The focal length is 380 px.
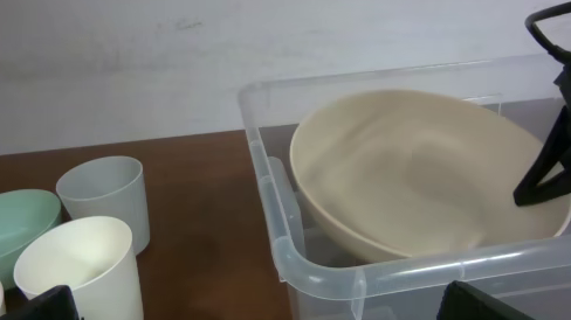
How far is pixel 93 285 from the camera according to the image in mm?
223

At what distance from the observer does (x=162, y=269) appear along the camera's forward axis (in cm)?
34.6

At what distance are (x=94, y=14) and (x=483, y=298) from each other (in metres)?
0.574

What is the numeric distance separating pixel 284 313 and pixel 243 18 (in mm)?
411

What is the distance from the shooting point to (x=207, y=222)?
0.408 metres

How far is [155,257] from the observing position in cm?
36.1

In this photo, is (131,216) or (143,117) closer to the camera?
(131,216)

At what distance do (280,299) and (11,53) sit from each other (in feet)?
1.672

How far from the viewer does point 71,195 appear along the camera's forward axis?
0.331 m

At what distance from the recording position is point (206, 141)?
1.934ft

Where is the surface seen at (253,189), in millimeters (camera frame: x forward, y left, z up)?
(463, 40, -37)

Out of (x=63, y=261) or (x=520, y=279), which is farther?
(x=63, y=261)

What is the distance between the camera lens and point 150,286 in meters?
0.327

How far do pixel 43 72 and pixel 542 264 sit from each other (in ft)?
2.015

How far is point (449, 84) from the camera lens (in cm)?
41.3

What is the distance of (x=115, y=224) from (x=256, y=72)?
0.369 m

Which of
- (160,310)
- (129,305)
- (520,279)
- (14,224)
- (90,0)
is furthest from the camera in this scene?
(90,0)

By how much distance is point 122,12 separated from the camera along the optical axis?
1.687ft

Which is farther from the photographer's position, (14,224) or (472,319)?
(14,224)

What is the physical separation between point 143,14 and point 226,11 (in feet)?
0.378

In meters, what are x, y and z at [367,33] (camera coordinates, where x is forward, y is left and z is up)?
(0.585, -0.123, 0.191)

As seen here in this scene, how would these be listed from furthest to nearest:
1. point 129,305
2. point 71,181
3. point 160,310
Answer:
point 71,181 > point 160,310 > point 129,305

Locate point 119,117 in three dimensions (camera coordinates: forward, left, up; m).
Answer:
(0.581, 0.259, 0.067)
